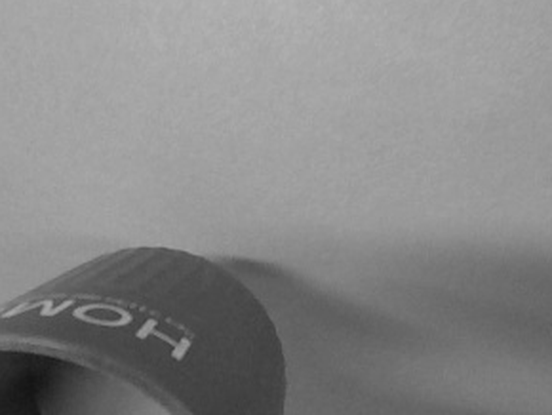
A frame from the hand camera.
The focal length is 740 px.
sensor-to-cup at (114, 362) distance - 0.12 metres.
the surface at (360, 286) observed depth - 0.24 metres.
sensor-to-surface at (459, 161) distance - 0.23 metres.
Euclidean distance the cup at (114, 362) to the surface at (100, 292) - 0.03 metres.
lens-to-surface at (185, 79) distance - 0.25 metres.
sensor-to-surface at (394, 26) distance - 0.23 metres.
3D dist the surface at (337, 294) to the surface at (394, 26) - 0.09 metres.
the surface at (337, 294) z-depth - 0.25 metres.
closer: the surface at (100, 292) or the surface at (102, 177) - The surface at (100, 292).
